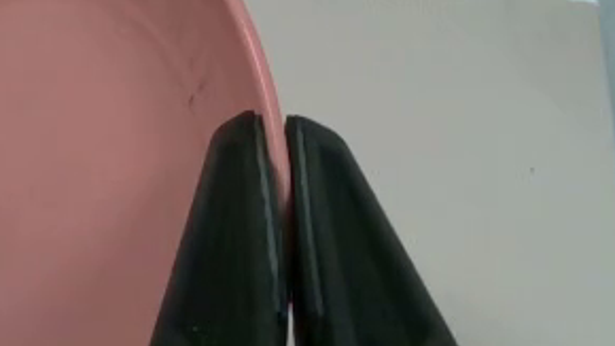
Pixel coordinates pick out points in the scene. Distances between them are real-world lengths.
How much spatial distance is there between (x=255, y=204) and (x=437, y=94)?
0.496m

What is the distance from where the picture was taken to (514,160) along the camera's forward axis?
53.7 centimetres

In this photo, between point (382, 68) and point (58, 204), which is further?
point (382, 68)

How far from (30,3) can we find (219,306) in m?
0.111

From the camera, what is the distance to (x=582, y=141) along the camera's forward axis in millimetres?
561

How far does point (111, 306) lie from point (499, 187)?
0.411 metres

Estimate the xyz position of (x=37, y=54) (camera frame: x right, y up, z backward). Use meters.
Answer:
(-0.065, 0.029, -0.159)

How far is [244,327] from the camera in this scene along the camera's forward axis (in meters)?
0.082

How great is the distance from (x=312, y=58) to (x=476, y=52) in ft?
0.467

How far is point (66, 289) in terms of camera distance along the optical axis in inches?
5.88

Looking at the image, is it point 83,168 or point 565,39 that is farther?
point 565,39

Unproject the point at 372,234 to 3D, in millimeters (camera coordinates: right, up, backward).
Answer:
(8, -8, -95)

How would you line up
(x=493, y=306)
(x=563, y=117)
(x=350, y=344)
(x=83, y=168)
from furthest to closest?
(x=563, y=117)
(x=493, y=306)
(x=83, y=168)
(x=350, y=344)

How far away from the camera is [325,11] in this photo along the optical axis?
2.056 ft

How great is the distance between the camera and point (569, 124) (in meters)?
0.573

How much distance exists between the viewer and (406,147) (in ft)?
1.736

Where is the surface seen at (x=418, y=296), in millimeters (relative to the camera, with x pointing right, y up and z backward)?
(13, -15, -88)

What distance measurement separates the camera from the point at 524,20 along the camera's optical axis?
25.22 inches

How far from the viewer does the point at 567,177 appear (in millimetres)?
531

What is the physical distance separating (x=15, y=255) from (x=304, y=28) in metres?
0.477

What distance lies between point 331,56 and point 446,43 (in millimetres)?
102

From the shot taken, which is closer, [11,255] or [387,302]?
[387,302]

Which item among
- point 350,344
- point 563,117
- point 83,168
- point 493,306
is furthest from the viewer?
point 563,117
